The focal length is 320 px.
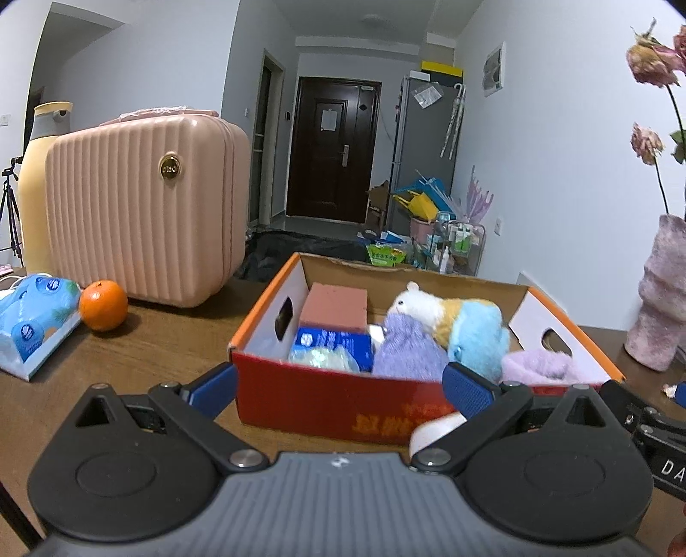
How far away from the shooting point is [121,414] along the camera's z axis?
69 millimetres

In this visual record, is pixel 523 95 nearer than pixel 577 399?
No

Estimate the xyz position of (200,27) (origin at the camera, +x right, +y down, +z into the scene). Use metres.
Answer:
(-1.198, -2.206, 1.862)

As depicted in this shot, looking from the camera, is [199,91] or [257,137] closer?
[199,91]

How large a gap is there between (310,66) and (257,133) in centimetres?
159.3

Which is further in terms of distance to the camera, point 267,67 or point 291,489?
point 267,67

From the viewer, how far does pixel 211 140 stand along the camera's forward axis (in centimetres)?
29.5

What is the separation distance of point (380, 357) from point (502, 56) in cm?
211.5

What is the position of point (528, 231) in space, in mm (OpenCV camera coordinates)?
(850, -251, 1268)

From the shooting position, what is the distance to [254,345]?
22.9 cm

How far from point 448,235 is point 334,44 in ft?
11.409

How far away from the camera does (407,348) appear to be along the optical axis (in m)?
0.301

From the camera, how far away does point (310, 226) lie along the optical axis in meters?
4.353

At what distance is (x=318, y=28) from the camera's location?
3.166 m

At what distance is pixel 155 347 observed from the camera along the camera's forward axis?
0.294m

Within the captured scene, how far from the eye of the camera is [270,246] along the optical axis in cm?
119.7

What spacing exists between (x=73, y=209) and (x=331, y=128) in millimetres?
4448

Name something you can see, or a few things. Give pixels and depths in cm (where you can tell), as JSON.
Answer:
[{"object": "blue tissue packet", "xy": [30, 325]}, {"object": "pink ribbed suitcase", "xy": [145, 205], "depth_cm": 30.7}, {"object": "pink sponge block", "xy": [335, 306], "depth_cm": 35.9}, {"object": "blue tissue pack", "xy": [330, 345]}, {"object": "lilac fluffy cloth", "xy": [535, 364], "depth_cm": 25.6}]
